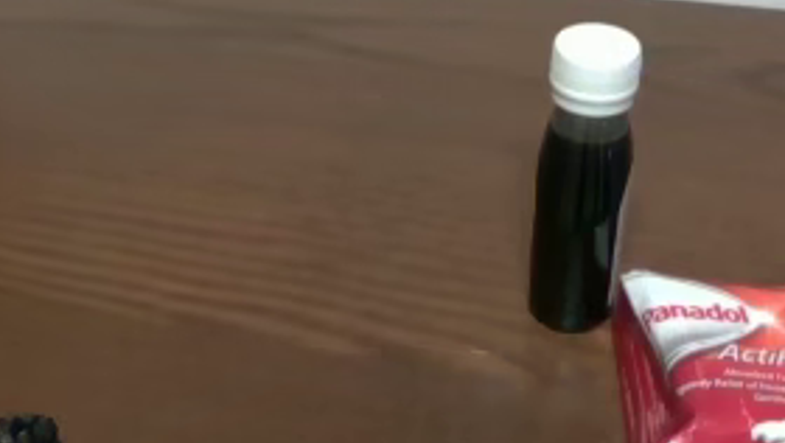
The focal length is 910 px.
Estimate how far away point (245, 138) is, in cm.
45.8
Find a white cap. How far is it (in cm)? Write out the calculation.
Location: (592, 46)
Edge pixels: (595, 23), (595, 116)
Size in pixels = 116 − 23 = 93 px
True size ≈ 3.2 cm
Depth = focal length × true size ÷ size in pixels = 910 × 3.2 ÷ 93 = 31.3 cm
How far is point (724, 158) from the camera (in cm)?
45.0
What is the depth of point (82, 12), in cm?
58.3
